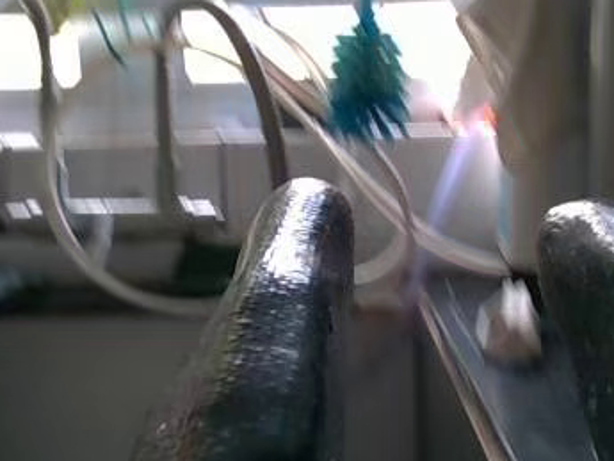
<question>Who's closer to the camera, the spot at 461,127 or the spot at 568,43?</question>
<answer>spot at 568,43</answer>
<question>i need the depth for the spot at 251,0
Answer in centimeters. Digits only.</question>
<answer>64.4</answer>
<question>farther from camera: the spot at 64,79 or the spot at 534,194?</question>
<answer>spot at 64,79</answer>
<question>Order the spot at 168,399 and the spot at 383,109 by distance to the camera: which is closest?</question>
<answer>spot at 168,399</answer>
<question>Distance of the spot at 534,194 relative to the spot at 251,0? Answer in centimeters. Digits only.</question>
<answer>31.8</answer>
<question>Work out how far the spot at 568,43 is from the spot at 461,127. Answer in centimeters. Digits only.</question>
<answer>14.9</answer>
